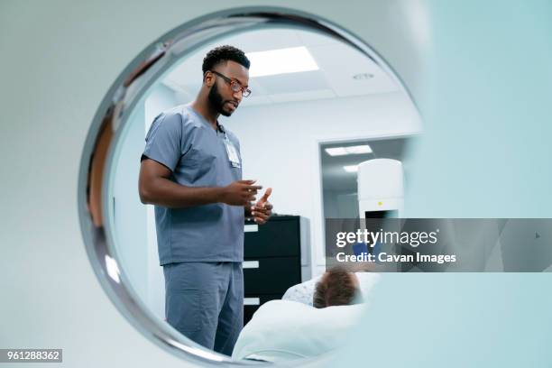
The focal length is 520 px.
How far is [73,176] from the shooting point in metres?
0.66

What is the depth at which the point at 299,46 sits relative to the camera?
2.98 m

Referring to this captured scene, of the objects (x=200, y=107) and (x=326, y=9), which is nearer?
(x=326, y=9)

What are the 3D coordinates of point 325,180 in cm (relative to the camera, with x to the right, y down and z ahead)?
(53, -3, 564)

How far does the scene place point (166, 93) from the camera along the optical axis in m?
3.83

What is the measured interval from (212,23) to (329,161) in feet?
14.5

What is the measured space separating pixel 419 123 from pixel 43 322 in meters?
0.53

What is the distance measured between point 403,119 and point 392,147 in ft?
2.26

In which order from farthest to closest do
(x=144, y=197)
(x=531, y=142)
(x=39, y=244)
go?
(x=144, y=197), (x=39, y=244), (x=531, y=142)

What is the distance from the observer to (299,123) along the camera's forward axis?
3.92 metres

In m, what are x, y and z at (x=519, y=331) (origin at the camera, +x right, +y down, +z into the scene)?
(0.24, 0.15, 0.52)

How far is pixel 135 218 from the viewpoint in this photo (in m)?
3.61

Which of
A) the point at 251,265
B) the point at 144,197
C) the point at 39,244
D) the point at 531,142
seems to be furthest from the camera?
the point at 251,265

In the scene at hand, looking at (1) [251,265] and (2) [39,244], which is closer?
(2) [39,244]

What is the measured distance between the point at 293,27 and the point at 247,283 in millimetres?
2843

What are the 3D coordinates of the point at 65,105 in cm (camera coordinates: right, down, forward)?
(-27, -10, 67)

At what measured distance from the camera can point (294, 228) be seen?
10.9ft

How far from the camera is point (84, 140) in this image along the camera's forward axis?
66cm

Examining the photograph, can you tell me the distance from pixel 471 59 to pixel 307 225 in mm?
3170

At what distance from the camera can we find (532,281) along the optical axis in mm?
529

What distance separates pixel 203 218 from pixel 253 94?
2.58m

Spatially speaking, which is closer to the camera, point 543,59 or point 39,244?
point 543,59

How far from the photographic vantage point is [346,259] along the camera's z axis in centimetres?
102
